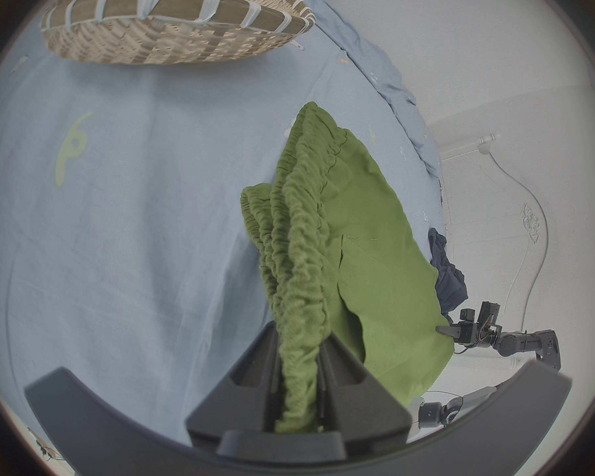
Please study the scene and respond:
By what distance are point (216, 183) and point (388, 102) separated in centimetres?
67.3

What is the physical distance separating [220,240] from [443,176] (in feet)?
4.82

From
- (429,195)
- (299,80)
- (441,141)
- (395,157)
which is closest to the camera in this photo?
(299,80)

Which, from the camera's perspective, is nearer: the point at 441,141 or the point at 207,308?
the point at 207,308

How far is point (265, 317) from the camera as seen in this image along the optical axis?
0.400 ft

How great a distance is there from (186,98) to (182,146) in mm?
46

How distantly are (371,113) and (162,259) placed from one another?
1.518ft

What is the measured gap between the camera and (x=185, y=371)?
0.08 meters

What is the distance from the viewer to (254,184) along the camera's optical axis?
12.6 centimetres

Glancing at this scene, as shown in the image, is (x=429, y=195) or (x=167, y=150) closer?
(x=167, y=150)

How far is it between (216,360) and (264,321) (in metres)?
0.04

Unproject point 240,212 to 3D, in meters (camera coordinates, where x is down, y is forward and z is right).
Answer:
(-0.018, 0.117, -0.041)

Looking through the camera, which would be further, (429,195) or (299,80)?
(429,195)

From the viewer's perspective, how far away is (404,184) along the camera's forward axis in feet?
1.24

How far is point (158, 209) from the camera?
0.277ft

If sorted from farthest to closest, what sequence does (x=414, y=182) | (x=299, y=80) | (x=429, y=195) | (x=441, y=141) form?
(x=441, y=141) → (x=429, y=195) → (x=414, y=182) → (x=299, y=80)

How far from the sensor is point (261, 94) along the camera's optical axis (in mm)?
137

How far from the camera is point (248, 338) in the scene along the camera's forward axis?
111 millimetres

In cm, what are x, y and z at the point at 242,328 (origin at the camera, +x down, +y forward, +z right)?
(6.4, 10.9, -3.9)

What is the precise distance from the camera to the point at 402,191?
359 mm

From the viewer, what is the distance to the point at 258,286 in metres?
0.12

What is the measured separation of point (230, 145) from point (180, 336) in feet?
0.45

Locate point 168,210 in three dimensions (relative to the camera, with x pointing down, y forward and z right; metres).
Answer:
(-0.016, 0.088, -0.079)
